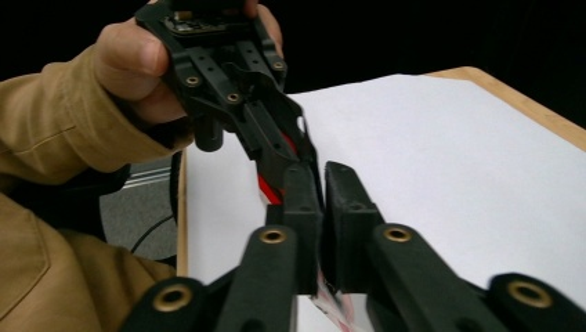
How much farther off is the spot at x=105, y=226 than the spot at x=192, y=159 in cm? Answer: approximately 76.8 centimetres
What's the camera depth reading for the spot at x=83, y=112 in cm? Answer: approximately 25.0 centimetres
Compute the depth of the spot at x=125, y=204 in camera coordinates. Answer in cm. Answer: approximately 126.8 centimetres
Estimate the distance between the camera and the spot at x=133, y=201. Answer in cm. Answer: approximately 128.0 centimetres
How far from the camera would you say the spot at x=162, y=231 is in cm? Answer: approximately 115.8 centimetres
